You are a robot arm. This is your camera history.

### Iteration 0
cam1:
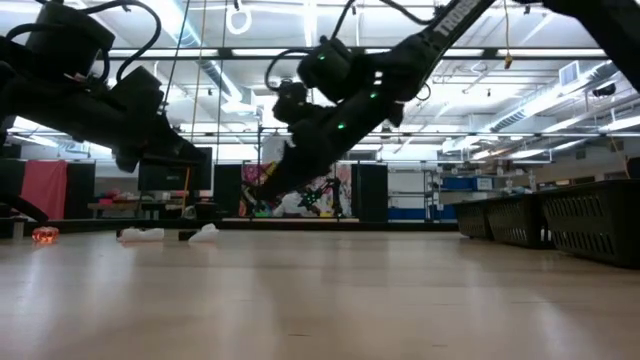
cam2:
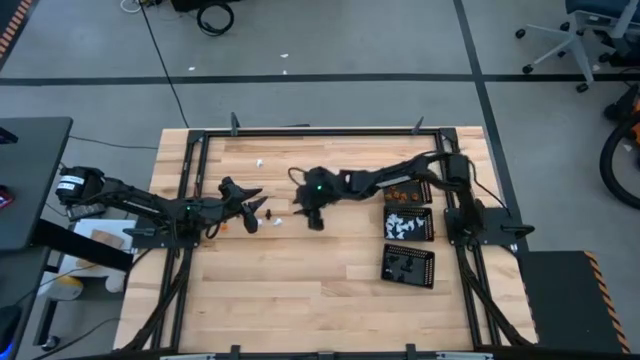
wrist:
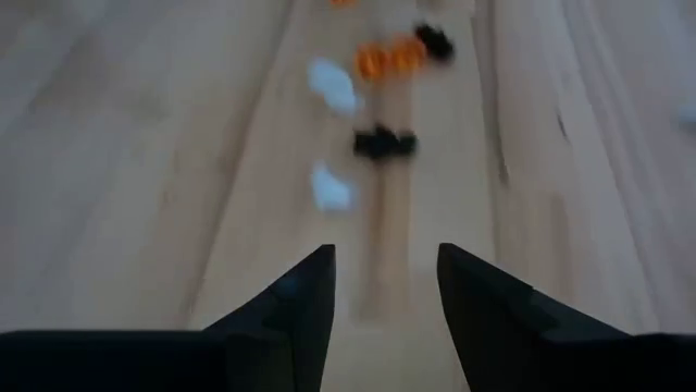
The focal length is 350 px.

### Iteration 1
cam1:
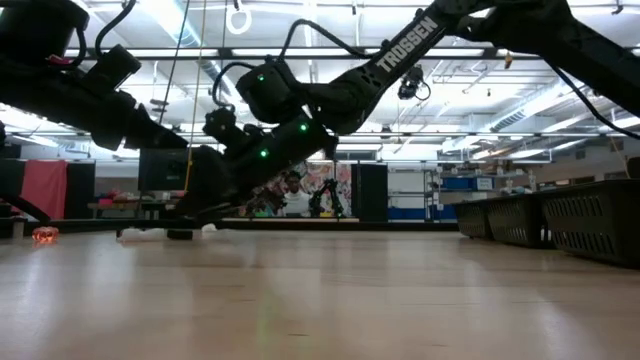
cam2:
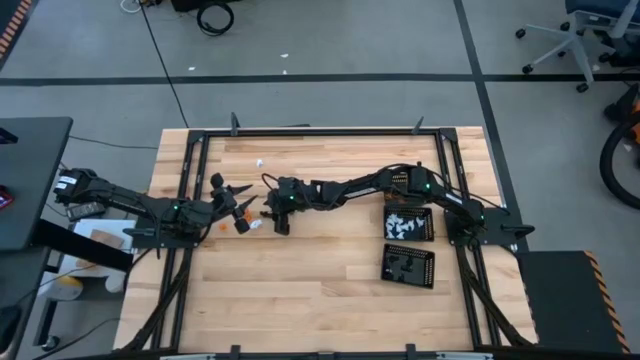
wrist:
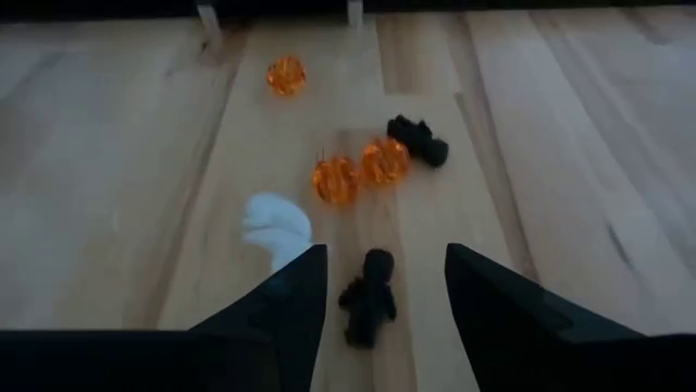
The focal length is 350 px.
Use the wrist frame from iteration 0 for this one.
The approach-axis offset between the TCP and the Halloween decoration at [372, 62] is 14.6 centimetres.
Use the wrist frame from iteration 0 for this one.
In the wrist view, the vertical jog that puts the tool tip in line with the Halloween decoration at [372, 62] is 5.7 centimetres up.
